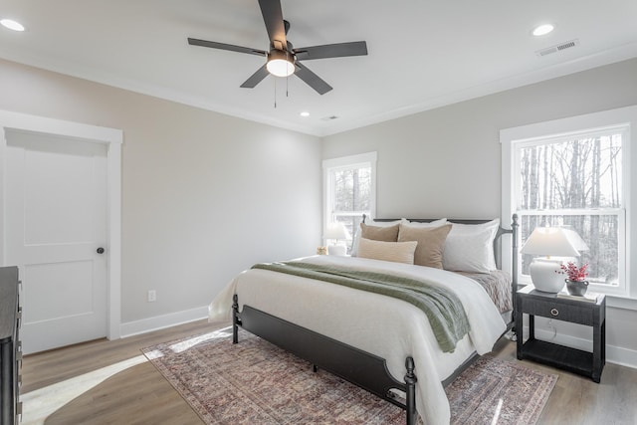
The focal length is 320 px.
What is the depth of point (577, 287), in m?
2.641
